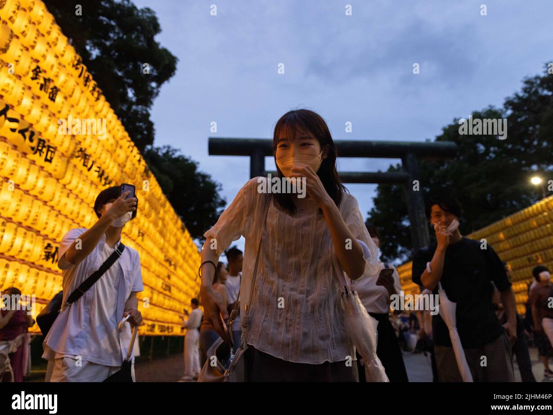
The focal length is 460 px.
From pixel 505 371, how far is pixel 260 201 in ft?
6.87

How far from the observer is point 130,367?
279 cm

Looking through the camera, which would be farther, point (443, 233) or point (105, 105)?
point (105, 105)

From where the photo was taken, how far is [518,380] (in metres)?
6.31

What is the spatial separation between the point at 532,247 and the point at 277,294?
12.2 metres

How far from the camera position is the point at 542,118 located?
22941 millimetres

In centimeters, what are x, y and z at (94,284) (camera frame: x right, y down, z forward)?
(-106, 45, 268)

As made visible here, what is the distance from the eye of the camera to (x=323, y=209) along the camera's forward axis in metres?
1.44

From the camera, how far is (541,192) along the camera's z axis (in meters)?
23.8

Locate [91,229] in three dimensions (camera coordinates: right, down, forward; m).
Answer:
(-1.01, 0.12, 2.52)

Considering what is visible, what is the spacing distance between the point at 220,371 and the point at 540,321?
7.16m

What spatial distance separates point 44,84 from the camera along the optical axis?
20.1 feet

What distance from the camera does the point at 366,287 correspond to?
3918mm

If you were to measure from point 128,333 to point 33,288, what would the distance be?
11.2 ft

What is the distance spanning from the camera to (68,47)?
678cm

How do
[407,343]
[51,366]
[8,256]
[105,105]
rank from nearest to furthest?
[51,366] < [8,256] < [105,105] < [407,343]

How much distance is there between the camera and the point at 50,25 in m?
6.24

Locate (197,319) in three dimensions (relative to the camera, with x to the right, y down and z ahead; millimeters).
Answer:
(-1666, 2355, 9716)

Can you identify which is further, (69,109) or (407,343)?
(407,343)

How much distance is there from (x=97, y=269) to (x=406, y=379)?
2565 millimetres

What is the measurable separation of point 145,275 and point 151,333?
73.6 inches

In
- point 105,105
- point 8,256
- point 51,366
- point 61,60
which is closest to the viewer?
point 51,366
